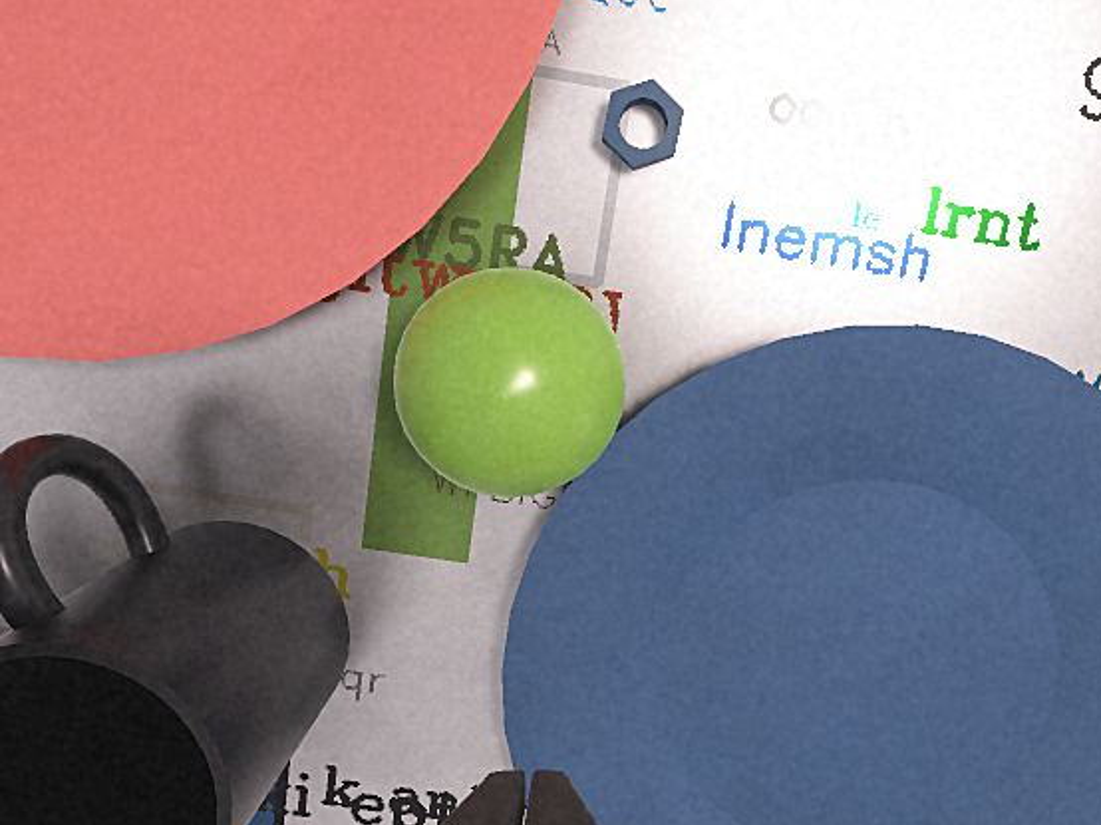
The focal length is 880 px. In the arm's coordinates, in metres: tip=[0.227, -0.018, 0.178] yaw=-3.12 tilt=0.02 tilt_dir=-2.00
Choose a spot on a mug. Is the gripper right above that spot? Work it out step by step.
Mug: at (110, 740)
Where the gripper would land: (579, 473)
Error right in the image: about -0.127 m
Error up in the image: about -0.071 m
Image right, in the arm's axes = (cos(yaw), sin(yaw)) = (cos(-3.12), sin(-3.12)) = (-1.000, -0.022)
Image up, in the arm's axes = (-sin(yaw), cos(yaw)) = (0.022, -1.000)
Move = error right * image right + error up * image up = -0.127 * (-1.000, -0.022) + (-0.071) * (0.022, -1.000) = (0.125, 0.074) m
Goal = tip + move = (0.227, -0.018) + (0.125, 0.074) = (0.352, 0.056) m
Length of the move = sqrt(0.125^2 + 0.074^2) = 0.145 m
Lined up (within 0.02 m)? 0.145 >= 0.02, so no
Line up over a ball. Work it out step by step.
Ball: at (509, 382)
Where the gripper would land: (579, 473)
Error right in the image: about -0.013 m
Error up in the image: about 0.030 m
Image right, in the arm's axes = (cos(yaw), sin(yaw)) = (cos(-3.12), sin(-3.12)) = (-1.000, -0.022)
Image up, in the arm's axes = (-sin(yaw), cos(yaw)) = (0.022, -1.000)
Move = error right * image right + error up * image up = -0.013 * (-1.000, -0.022) + 0.030 * (0.022, -1.000) = (0.014, -0.030) m
Goal = tip + move = (0.227, -0.018) + (0.014, -0.030) = (0.241, -0.048) m
Length of the move = sqrt(0.014^2 + (-0.030)^2) = 0.033 m
Lined up already (within 0.02 m)? 0.033 >= 0.02, so no
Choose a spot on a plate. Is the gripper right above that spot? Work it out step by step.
Plate: at (875, 633)
Where the gripper would land: (579, 473)
Error right in the image: about 0.086 m
Error up in the image: about -0.052 m
Image right, in the arm's axes = (cos(yaw), sin(yaw)) = (cos(-3.12), sin(-3.12)) = (-1.000, -0.022)
Image up, in the arm's axes = (-sin(yaw), cos(yaw)) = (0.022, -1.000)
Move = error right * image right + error up * image up = 0.086 * (-1.000, -0.022) + (-0.052) * (0.022, -1.000) = (-0.087, 0.050) m
Goal = tip + move = (0.227, -0.018) + (-0.087, 0.050) = (0.140, 0.032) m
Length of the move = sqrt((-0.087)^2 + 0.050^2) = 0.100 m
Lined up (within 0.02 m)? 0.100 >= 0.02, so no
